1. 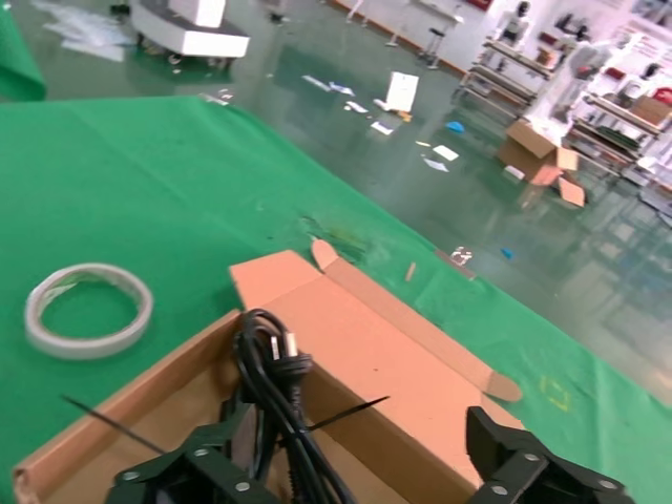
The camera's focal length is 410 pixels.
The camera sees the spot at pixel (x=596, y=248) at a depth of 353 centimetres.
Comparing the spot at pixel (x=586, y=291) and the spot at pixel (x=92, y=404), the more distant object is the spot at pixel (x=586, y=291).
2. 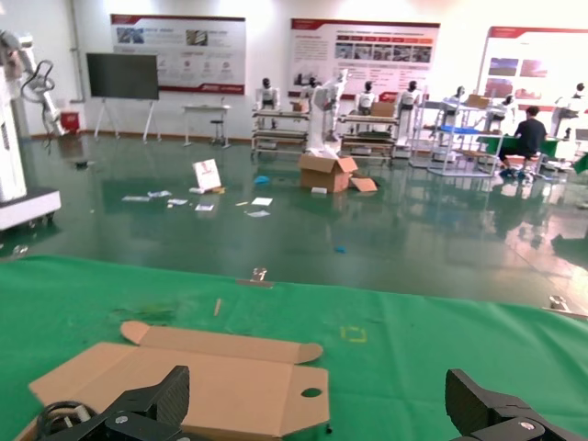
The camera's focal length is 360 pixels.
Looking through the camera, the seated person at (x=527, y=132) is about 547 centimetres away.
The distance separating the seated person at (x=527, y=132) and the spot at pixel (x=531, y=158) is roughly 42 centimetres.
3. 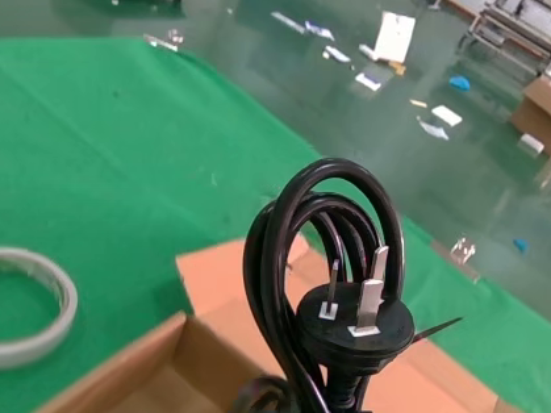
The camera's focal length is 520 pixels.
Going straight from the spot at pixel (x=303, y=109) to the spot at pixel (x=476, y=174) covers 118 centimetres.
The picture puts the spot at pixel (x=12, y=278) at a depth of 38 centimetres.
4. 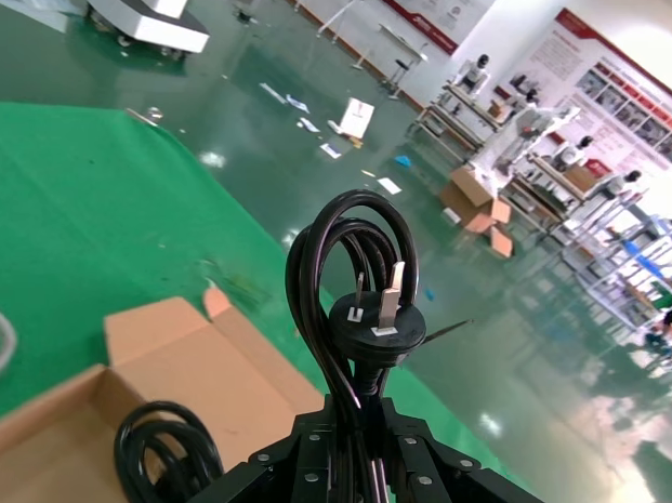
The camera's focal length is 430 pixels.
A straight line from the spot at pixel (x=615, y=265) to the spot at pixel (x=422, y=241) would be 419 centimetres long.
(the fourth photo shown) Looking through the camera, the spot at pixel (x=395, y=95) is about 718 centimetres away.
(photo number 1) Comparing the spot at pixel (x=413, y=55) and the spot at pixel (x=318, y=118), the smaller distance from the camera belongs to the spot at pixel (x=318, y=118).
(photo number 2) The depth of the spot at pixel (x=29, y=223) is 278 centimetres.
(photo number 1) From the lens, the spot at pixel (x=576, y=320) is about 247 centimetres away.
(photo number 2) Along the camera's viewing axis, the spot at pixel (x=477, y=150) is 611 centimetres out.
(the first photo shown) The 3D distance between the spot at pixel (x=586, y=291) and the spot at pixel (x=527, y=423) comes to 280 centimetres.
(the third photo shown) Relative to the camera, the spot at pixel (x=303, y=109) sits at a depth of 277 centimetres.
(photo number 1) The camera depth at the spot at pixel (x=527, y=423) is 45 centimetres.
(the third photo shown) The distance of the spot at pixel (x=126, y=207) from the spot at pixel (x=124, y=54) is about 32 centimetres.
